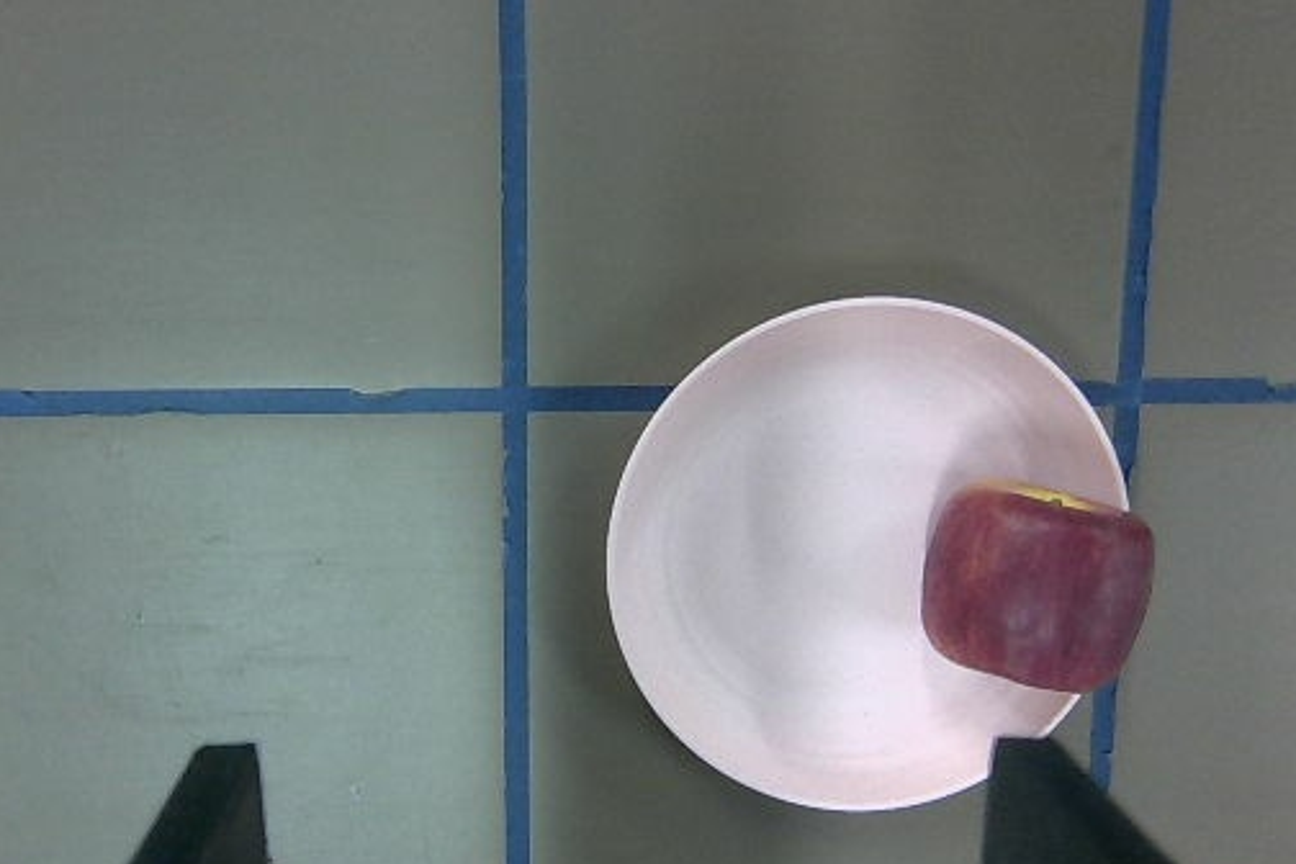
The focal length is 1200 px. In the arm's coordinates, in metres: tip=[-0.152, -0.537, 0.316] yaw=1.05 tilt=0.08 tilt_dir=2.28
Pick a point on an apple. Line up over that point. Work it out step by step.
Apple: at (1037, 582)
Where the gripper would land: (562, 475)
Gap right in the picture ~ 0.157 m
Gap up in the picture ~ -0.029 m
Picture right, in the arm's axes = (cos(yaw), sin(yaw)) = (cos(1.05), sin(1.05)) = (0.498, 0.867)
Picture up, in the arm's axes = (-sin(yaw), cos(yaw)) = (-0.867, 0.498)
Move = gap right * picture right + gap up * picture up = 0.157 * (0.498, 0.867) + (-0.029) * (-0.867, 0.498) = (0.103, 0.122) m
New position = tip + move = (-0.152, -0.537) + (0.103, 0.122) = (-0.049, -0.415) m
Distance to move = sqrt(0.103**2 + 0.122**2) = 0.160 m
Lined up to begin with (within 0.02 m)? 0.160 >= 0.02, so no
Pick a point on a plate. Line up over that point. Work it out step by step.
Plate: at (790, 474)
Where the gripper would land: (562, 475)
Gap right in the picture ~ 0.089 m
Gap up in the picture ~ 0.000 m
Picture right, in the arm's axes = (cos(yaw), sin(yaw)) = (cos(1.05), sin(1.05)) = (0.498, 0.867)
Picture up, in the arm's axes = (-sin(yaw), cos(yaw)) = (-0.867, 0.498)
Move = gap right * picture right + gap up * picture up = 0.089 * (0.498, 0.867) + 0.000 * (-0.867, 0.498) = (0.044, 0.077) m
New position = tip + move = (-0.152, -0.537) + (0.044, 0.077) = (-0.108, -0.460) m
Distance to move = sqrt(0.044**2 + 0.077**2) = 0.089 m
Lined up to begin with (within 0.02 m)? 0.089 >= 0.02, so no
